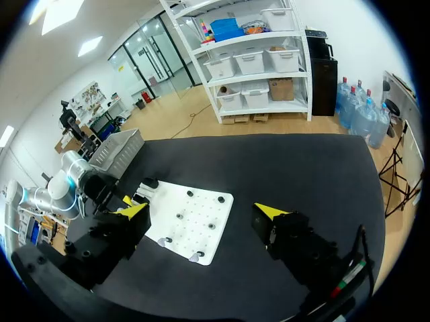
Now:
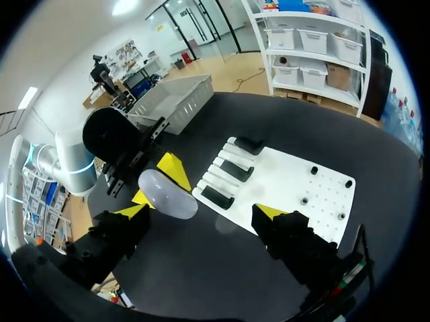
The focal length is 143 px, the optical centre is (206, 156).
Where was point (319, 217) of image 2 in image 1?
[193, 227]
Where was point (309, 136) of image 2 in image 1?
[196, 167]
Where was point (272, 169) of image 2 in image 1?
[164, 197]
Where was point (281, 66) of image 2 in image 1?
[224, 95]
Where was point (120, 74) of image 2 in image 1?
[87, 117]
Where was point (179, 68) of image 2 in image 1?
[140, 108]
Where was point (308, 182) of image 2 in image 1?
[186, 203]
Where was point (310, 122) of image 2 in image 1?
[200, 154]
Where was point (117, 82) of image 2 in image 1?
[84, 126]
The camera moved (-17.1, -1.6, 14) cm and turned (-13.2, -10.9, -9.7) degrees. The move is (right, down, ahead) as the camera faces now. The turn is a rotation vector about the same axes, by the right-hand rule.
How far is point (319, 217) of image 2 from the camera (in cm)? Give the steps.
In image 1: (193, 227)
Lens distortion: too large to triangulate
Depth ≈ 15.6 cm
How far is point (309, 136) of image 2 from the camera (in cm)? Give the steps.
In image 1: (196, 167)
Lens distortion: too large to triangulate
Depth ≈ 24.4 cm
